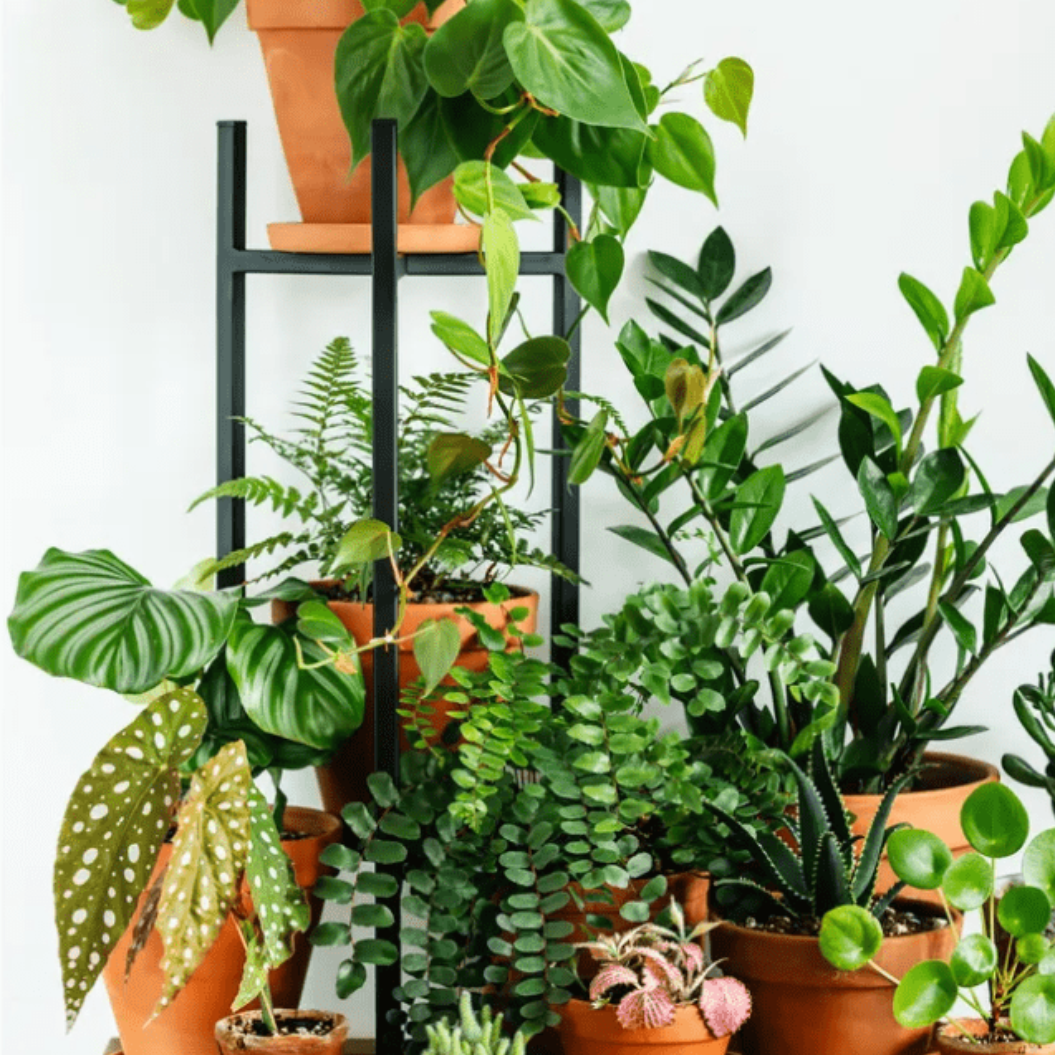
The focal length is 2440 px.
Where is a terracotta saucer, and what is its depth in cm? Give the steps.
Location: (361, 239)
Opposite edges: (269, 237), (477, 240)
Span in pixels = √((477 - 269)² + (240 - 237)²) = 208 px
Real span ≈ 12.8 cm
Distance = focal length · real span / span in pixels = 2440 · 12.8 / 208 = 150.2 cm
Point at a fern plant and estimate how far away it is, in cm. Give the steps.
Location: (350, 496)
Opposite edges: (204, 492), (535, 519)
Span in pixels = √((535 - 204)² + (519 - 492)²) = 332 px
Real span ≈ 21.0 cm
Distance = focal length · real span / span in pixels = 2440 · 21.0 / 332 = 154.3 cm
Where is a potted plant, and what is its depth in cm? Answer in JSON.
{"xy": [183, 794], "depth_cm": 142.6}
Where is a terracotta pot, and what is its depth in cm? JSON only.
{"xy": [207, 981], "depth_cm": 142.7}
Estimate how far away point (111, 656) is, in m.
1.336
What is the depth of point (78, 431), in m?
1.663
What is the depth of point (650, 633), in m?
1.446
